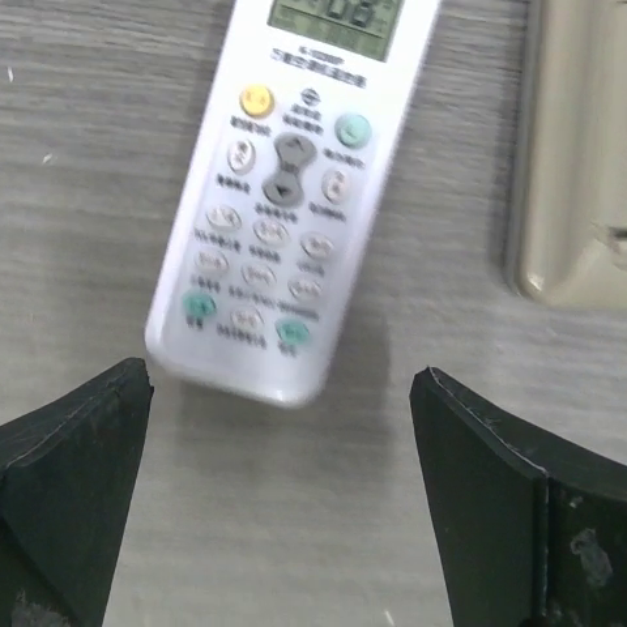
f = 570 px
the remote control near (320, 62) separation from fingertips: 8.1 cm
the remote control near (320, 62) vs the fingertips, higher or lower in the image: higher
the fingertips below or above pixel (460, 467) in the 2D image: above
